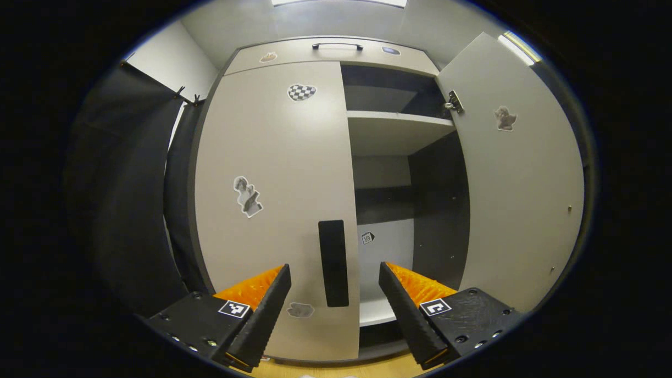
Operator: If you stretched a string from the black vertical handle at (333, 263) straight to the point at (357, 306), how long would it be, in centimeters? A rough figure will do. Don't guess: give n/a if it isn't shown.
Robot: As the crow flies, the black vertical handle at (333, 263) to the point at (357, 306) is 12 centimeters.
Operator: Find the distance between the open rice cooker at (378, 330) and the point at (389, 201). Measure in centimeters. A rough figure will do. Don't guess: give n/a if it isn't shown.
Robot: n/a
